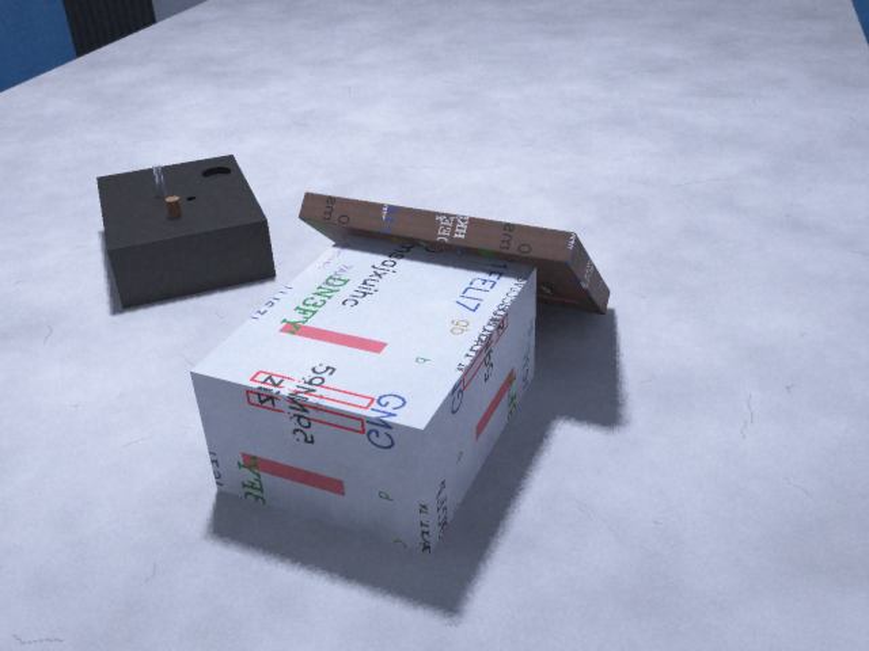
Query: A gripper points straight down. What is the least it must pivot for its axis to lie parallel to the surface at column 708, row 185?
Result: Approx. 90°
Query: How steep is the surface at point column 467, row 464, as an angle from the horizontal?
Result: Approx. 90°
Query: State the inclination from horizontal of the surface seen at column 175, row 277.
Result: Approx. 90°
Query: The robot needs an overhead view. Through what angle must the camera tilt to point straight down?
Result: Approx. 58°
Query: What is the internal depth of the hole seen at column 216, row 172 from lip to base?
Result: Approx. 4 mm
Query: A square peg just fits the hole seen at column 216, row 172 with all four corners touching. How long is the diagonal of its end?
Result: Approx. 16 mm
